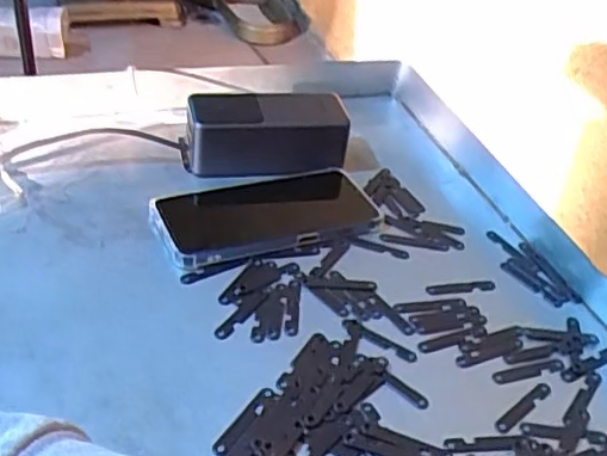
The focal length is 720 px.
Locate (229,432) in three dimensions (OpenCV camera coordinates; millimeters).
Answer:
(-40, 111, 387)

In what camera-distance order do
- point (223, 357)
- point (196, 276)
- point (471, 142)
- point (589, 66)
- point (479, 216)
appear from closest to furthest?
1. point (223, 357)
2. point (196, 276)
3. point (479, 216)
4. point (471, 142)
5. point (589, 66)

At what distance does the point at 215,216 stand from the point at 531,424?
1.008 feet

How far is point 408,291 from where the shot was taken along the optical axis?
491mm

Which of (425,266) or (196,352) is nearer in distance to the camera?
(196,352)

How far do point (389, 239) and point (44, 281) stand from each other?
245 mm

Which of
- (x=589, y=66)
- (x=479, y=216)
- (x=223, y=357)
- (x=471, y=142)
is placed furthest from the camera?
(x=589, y=66)

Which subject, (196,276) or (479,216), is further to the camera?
(479,216)

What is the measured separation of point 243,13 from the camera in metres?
2.52

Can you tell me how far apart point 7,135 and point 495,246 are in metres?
0.41

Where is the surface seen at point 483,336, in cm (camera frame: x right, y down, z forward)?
(11.7, 7.0, 46.6)

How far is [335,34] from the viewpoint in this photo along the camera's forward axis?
245.7 centimetres

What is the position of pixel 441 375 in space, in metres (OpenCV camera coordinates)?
(0.085, 0.091, 0.440)

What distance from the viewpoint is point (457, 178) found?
2.022 feet

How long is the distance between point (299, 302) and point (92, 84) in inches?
11.28

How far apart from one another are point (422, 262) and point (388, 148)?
6.69 inches

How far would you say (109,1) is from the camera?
241.9cm

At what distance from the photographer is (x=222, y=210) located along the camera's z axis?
23.65 inches

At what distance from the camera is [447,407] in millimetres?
420

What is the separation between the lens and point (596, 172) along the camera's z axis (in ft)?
4.71

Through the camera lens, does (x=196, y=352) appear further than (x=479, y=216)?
No

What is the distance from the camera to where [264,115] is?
0.57 metres

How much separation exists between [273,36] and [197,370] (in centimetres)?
221.7
